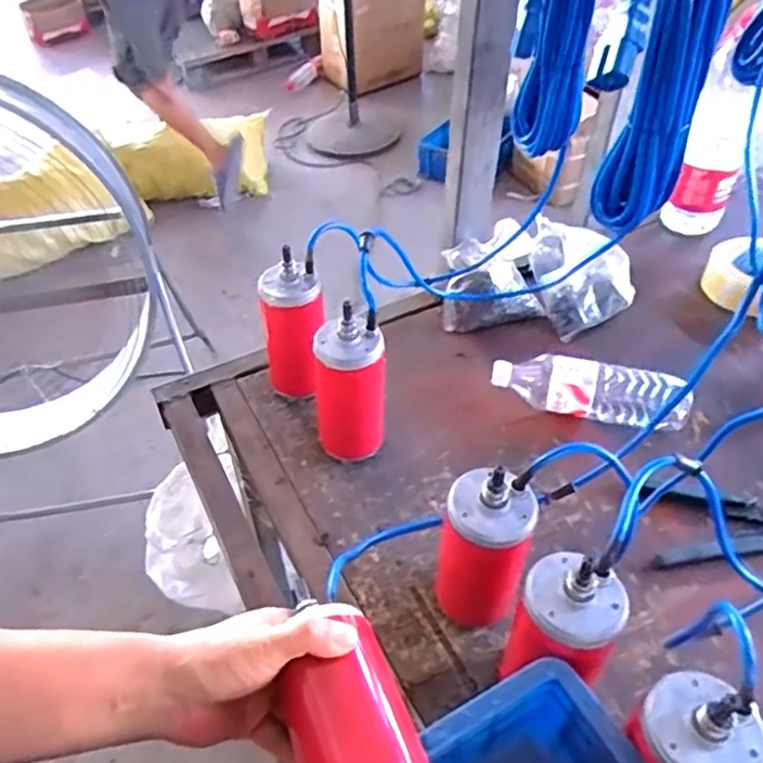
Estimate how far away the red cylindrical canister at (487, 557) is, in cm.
63.1
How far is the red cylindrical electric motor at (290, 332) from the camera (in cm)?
86.2
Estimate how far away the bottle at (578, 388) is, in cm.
84.7
